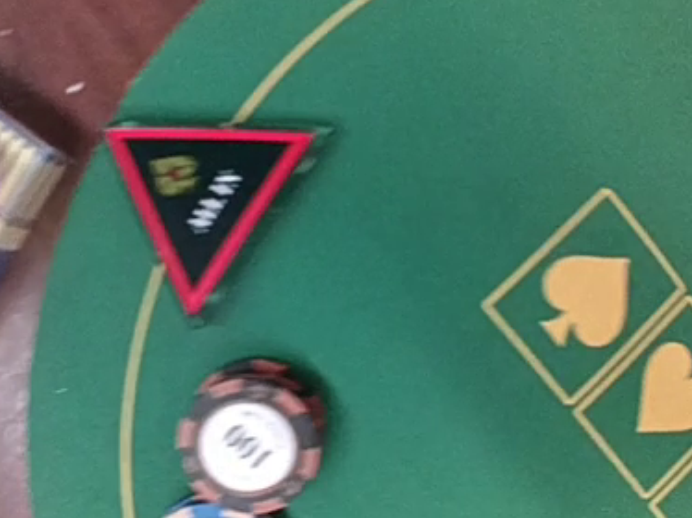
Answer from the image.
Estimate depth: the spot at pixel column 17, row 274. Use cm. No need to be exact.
19 centimetres
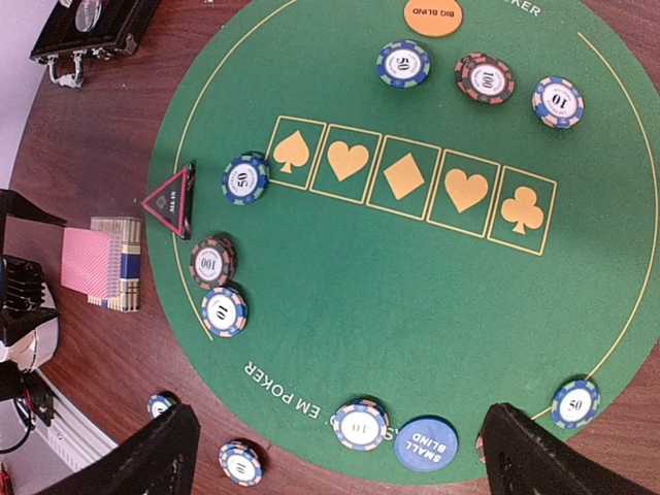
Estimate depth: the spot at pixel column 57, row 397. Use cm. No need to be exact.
35 centimetres
